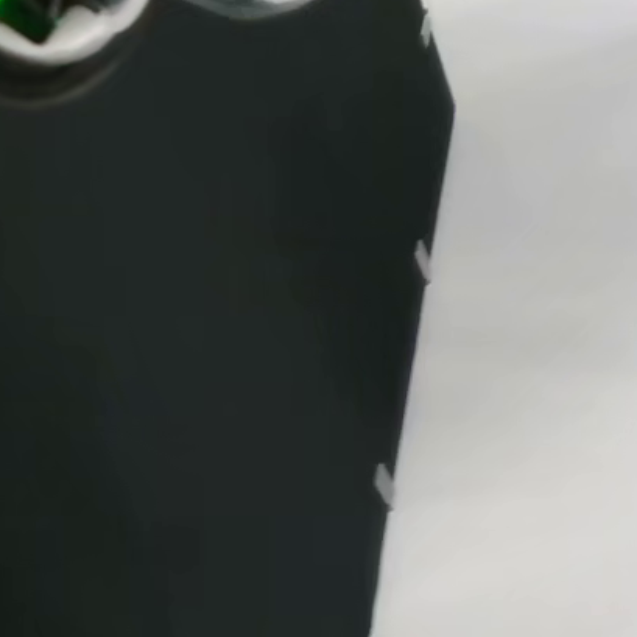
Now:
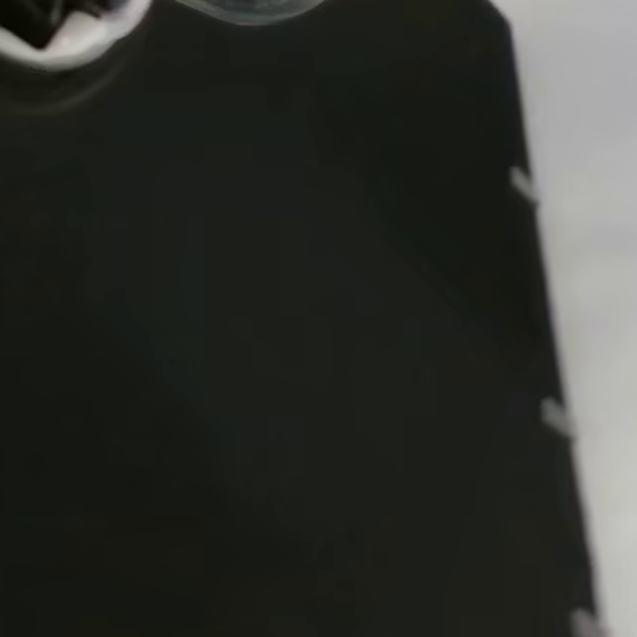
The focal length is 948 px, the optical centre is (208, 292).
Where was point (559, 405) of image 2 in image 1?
[389, 474]
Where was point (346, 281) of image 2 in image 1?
[258, 296]
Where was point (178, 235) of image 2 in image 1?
[130, 196]
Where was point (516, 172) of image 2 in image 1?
[420, 246]
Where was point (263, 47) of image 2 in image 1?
[256, 42]
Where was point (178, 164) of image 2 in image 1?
[151, 125]
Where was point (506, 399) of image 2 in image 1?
[351, 453]
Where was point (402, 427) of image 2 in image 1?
[262, 452]
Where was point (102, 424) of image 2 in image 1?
[6, 361]
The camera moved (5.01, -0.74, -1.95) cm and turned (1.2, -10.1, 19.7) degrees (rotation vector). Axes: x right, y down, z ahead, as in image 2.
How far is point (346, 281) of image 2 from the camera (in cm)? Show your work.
Same point in image 1: (258, 296)
Lens distortion: small
Without the rotation = (258, 296) rotated by (-1.2, 10.1, -19.7) degrees = (427, 269)
Disparity in x = 427 - 346 = 81 px
Pixels from centre = 427 - 208 = 219 px
Depth = (focal length * move right - pixels from centre * move ahead) / disparity = (948 * 5.01 - 219 * (-1.95)) / 81 = (4749.48 - (-427.05)) / 81 = 5176.53 / 81 = 63.9 cm
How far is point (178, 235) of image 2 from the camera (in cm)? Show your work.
Same point in image 1: (130, 196)
Lens distortion: small
Without the rotation = (130, 196) rotated by (-1.2, 10.1, -19.7) degrees = (270, 219)
Disparity in x = 270 - 178 = 92 px
Pixels from centre = 270 - 208 = 62 px
Depth = (focal length * move right - pixels from centre * move ahead) / disparity = (948 * 5.01 - 62 * (-1.95)) / 92 = (4749.48 - (-120.9)) / 92 = 4870.38 / 92 = 52.9 cm
